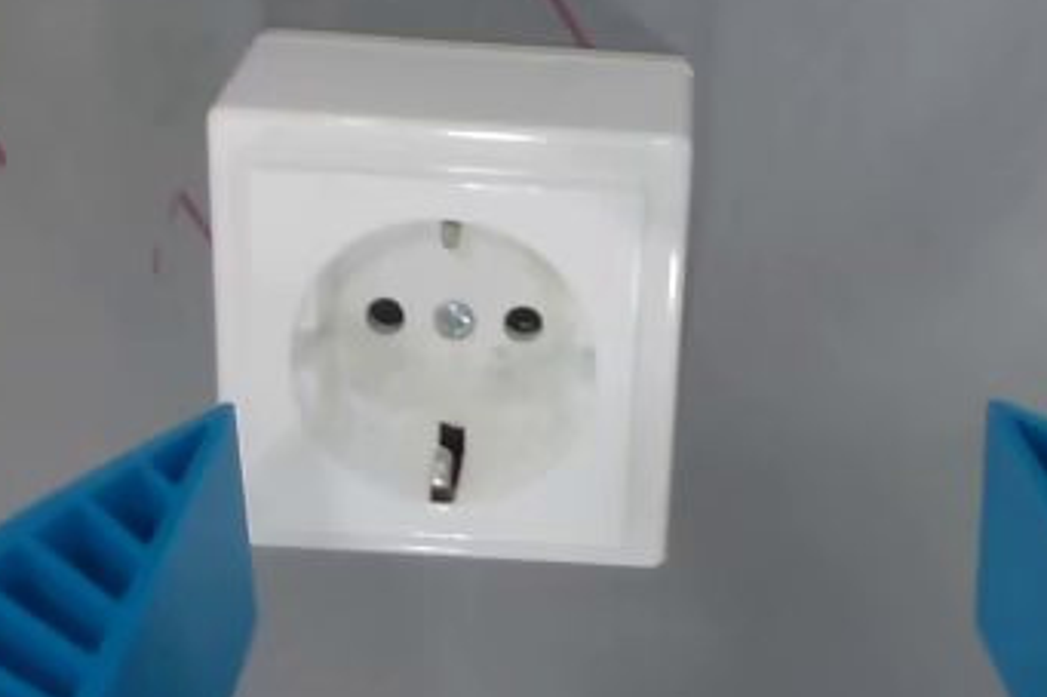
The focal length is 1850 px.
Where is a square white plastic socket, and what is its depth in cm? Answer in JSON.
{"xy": [449, 219], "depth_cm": 23.6}
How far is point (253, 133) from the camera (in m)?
0.232
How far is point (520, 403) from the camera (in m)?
0.258
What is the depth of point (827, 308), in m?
0.291
